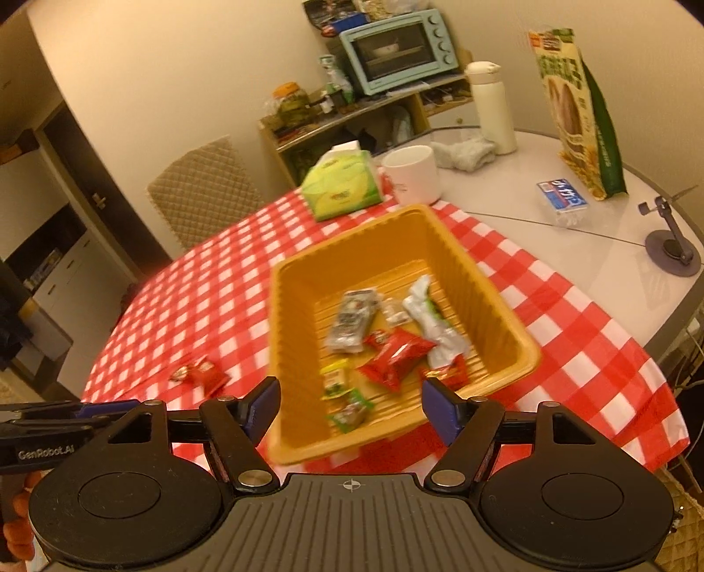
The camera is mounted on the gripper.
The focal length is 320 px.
### Is the point at x=528, y=219 nearer to the camera than the point at x=557, y=137, or the other way round? Reply in plain English.
The point at x=528, y=219 is closest.

### How far is the point at x=203, y=363 from where the picture was taken? No need to be exact. Reply in plain English.
0.41m, roughly.

### Between the point at x=612, y=321 and the point at x=275, y=181, which is further from where the shot was taken? Reply in plain English.
The point at x=275, y=181 is the more distant one.

### The point at x=251, y=369 and the point at x=166, y=205: which of them is farther from the lens? Reply in plain English.
I'd go with the point at x=166, y=205.

### Compute the norm of the vector from the point at x=251, y=369 to the point at x=275, y=181. No need to be exact. Reply in plain English.
~1.30m

